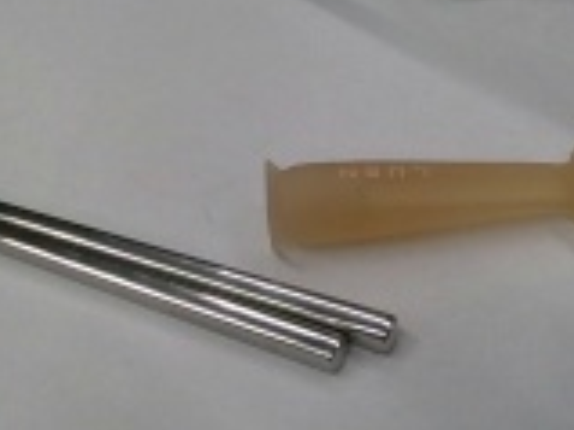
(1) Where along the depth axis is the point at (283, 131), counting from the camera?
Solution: around 8.2 in
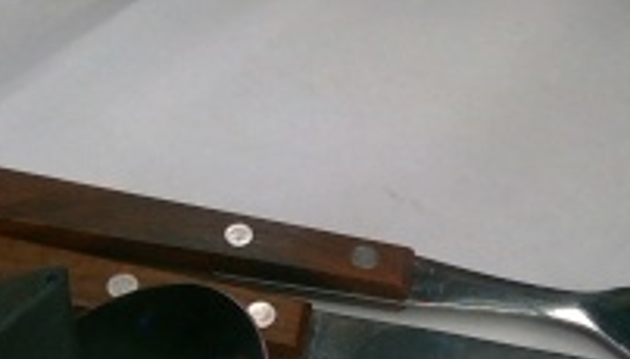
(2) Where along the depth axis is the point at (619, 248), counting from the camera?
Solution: around 6.3 in
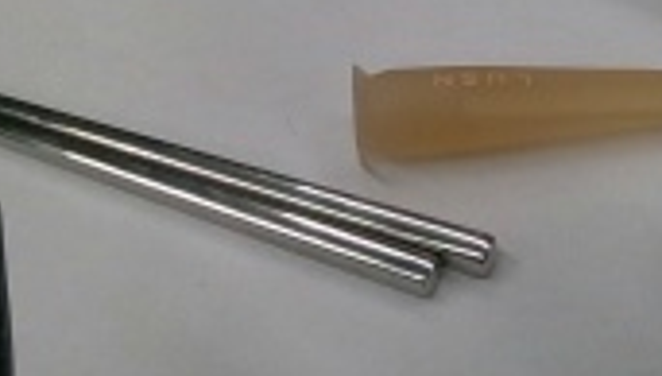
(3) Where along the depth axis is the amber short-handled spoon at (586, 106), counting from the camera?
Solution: around 6.7 in
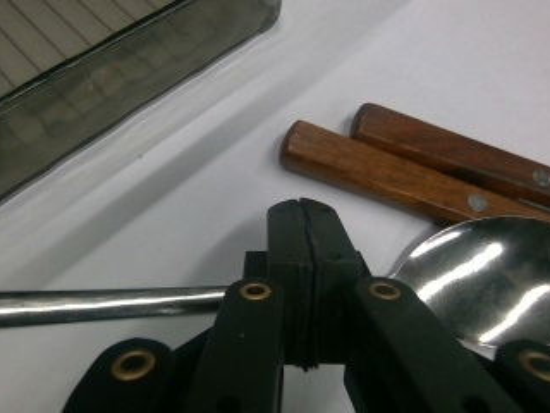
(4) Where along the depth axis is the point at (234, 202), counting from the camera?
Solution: around 4.7 in
